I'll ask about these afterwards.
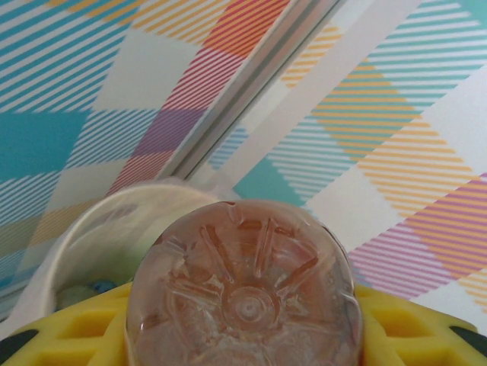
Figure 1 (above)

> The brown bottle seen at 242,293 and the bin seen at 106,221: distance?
27.9 cm
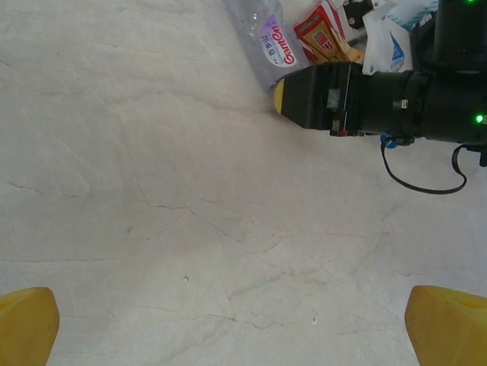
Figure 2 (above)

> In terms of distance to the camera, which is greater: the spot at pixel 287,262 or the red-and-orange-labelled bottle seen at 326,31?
The red-and-orange-labelled bottle seen at 326,31
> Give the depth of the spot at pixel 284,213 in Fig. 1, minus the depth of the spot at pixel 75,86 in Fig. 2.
-21.1 cm
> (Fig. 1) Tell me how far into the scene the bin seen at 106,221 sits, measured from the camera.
30.8 cm
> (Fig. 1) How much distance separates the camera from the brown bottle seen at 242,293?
6.6 cm
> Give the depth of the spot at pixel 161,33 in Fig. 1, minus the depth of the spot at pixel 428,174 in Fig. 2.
-28.0 cm
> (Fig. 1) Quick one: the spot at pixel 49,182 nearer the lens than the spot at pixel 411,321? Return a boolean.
False
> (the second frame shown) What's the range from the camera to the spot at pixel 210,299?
29.2 cm
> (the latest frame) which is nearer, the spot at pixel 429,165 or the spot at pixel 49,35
The spot at pixel 49,35
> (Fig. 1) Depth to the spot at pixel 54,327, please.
6.4 cm
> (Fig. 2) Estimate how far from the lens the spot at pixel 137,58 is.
33.1 cm
